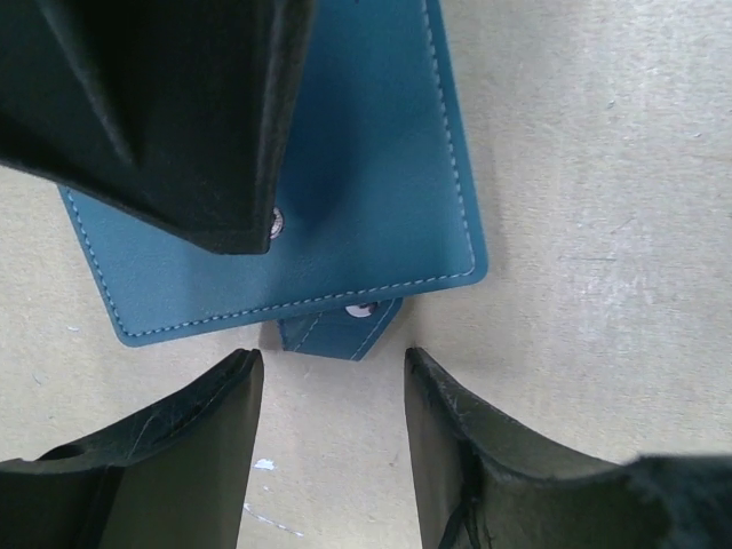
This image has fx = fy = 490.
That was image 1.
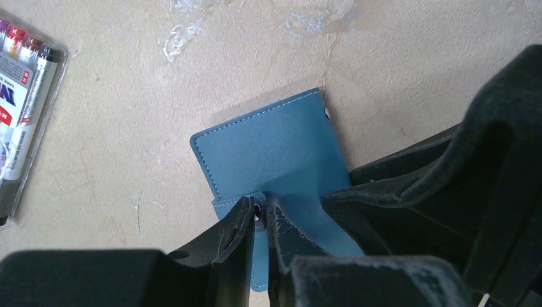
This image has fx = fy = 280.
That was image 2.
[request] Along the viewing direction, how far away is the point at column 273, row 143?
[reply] About 15.4 cm.
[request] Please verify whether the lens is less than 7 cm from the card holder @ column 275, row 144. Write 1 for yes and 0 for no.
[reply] 0
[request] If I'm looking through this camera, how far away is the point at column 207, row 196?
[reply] About 18.3 cm.
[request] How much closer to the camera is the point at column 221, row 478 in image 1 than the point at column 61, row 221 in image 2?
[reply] 10.7 cm.
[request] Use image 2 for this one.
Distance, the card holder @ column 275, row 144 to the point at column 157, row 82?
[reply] About 8.8 cm.
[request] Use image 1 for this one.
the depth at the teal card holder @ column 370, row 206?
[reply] About 11.7 cm.
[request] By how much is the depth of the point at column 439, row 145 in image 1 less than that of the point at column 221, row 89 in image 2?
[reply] 5.7 cm.
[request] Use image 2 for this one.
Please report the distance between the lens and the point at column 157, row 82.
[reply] About 17.4 cm.
